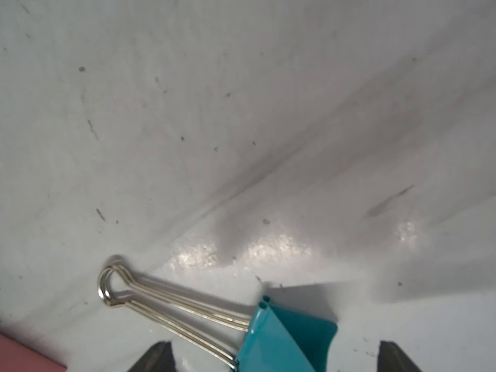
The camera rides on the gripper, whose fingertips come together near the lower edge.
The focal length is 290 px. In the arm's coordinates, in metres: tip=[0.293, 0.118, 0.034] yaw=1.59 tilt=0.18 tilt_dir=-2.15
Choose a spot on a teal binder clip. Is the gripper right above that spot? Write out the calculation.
Teal binder clip: pixel (282, 368)
Going straight down, the gripper lands at: (281, 334)
Error right in the image ≈ 0.001 m
Error up in the image ≈ -0.012 m
Image right, in the arm's axes = (cos(yaw), sin(yaw)) = (cos(1.59), sin(1.59)) = (-0.019, 1.000)
Image up, in the arm's axes = (-sin(yaw), cos(yaw)) = (-1.000, -0.019)
Move = error right * image right + error up * image up = 0.001 * (-0.019, 1.000) + (-0.012) * (-1.000, -0.019) = (0.012, 0.001) m
Target = tip + move = (0.293, 0.118) + (0.012, 0.001) = (0.305, 0.119) m
Length of the move = sqrt(0.012^2 + 0.001^2) = 0.012 m
Lined up (within 0.02 m)? 0.012 < 0.02, so yes
